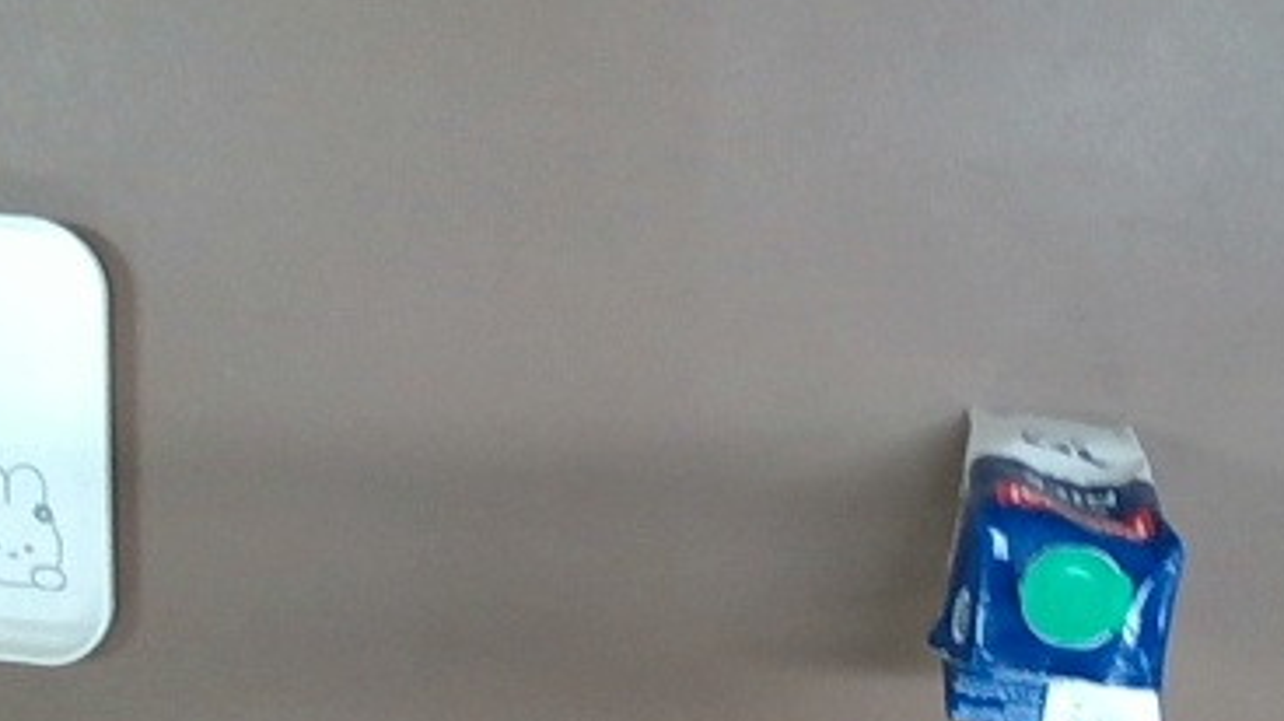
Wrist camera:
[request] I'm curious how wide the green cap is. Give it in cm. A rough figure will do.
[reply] The green cap: about 4 centimetres.
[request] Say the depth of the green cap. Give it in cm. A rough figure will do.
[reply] Estimated at 44 centimetres.
